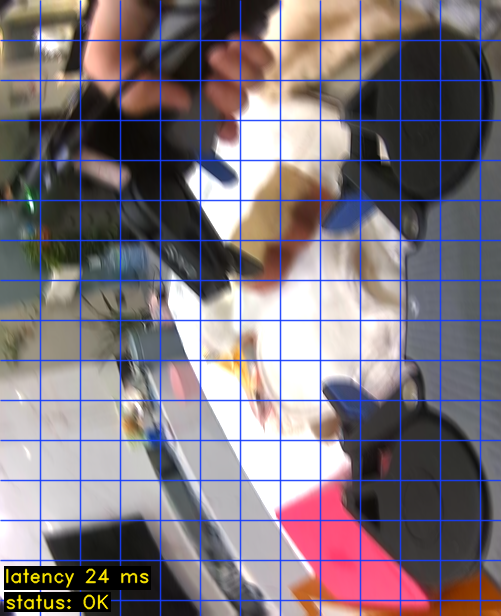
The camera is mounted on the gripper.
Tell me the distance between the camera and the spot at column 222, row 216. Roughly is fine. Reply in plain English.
Looks like 0.4 m.
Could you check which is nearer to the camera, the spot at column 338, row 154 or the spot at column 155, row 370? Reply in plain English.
The spot at column 338, row 154 is the nearer one.
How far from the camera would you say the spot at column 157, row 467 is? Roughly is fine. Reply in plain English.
Roughly 1.6 m.
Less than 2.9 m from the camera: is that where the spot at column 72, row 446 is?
yes
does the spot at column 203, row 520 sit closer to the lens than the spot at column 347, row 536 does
no
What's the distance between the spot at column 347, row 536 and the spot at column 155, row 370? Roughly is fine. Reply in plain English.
Best guess: 1.8 m.
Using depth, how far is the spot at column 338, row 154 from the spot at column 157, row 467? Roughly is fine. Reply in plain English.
Approximately 1.9 m.
